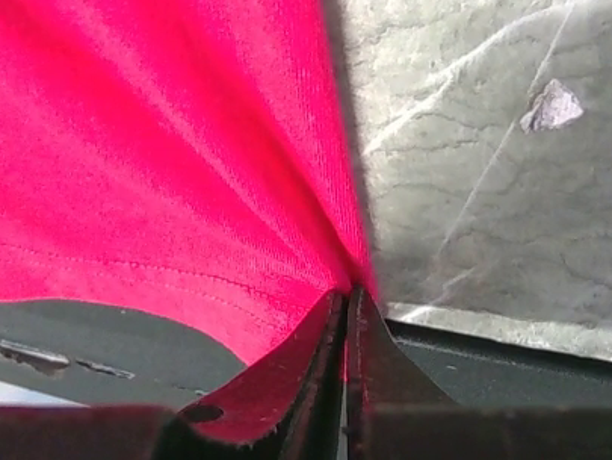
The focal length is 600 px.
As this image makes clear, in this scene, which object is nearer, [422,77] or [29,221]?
[422,77]

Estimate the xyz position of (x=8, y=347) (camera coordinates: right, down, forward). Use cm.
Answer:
(-13.2, 5.2, 27.8)

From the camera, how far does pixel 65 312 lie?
0.764 ft

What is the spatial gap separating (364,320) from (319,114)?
0.041 meters

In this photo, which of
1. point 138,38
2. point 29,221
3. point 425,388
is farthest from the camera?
point 29,221

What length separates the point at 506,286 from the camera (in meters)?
0.131

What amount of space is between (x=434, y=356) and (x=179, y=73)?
99 mm

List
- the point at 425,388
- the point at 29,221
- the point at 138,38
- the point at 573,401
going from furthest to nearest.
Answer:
the point at 29,221
the point at 573,401
the point at 138,38
the point at 425,388

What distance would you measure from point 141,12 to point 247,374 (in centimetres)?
6.9

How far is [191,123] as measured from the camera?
0.127m

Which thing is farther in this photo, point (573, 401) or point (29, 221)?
point (29, 221)

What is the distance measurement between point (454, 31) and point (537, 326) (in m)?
0.078

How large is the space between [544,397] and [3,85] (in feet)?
0.511

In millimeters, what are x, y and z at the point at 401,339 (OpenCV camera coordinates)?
(27, 31, 164)

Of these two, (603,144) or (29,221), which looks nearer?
(603,144)

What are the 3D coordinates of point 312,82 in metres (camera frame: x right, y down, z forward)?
(0.001, -0.026, 0.107)

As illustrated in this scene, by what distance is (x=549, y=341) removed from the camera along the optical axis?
0.140 meters

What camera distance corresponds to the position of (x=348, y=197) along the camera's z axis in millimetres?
127

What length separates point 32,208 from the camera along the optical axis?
176 millimetres

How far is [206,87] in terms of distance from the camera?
120 mm

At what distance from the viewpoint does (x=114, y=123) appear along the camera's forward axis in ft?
0.455

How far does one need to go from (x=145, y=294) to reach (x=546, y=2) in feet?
0.476

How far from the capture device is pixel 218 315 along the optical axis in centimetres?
18.1
